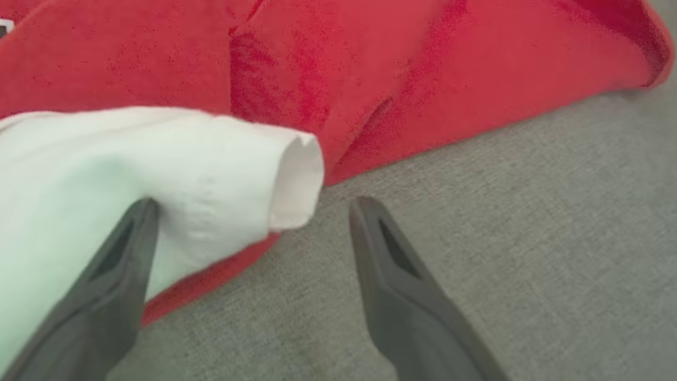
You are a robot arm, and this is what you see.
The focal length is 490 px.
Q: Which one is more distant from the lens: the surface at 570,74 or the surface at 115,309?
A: surface at 570,74
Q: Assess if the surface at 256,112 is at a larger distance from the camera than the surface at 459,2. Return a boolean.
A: false
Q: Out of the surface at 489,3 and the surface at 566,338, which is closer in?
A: surface at 566,338
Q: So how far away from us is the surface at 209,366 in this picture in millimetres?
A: 133
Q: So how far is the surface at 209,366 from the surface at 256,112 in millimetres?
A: 82
